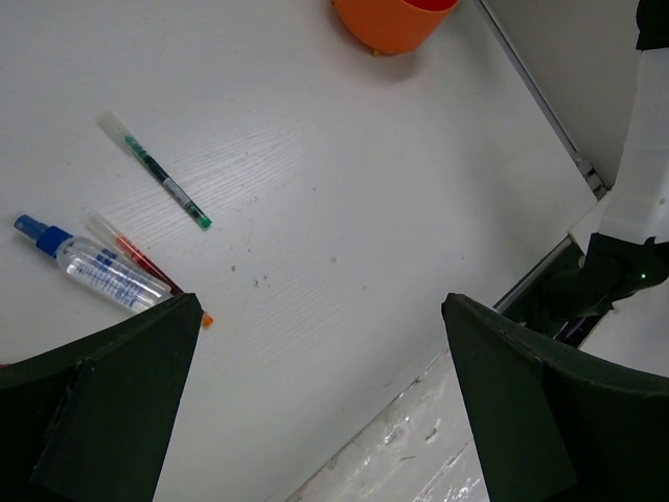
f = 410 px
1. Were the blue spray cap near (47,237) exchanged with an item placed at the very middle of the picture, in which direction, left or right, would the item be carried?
Left.
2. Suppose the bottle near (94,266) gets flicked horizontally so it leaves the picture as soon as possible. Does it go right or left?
Left.
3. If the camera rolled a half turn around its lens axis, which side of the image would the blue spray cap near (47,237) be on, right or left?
Right.
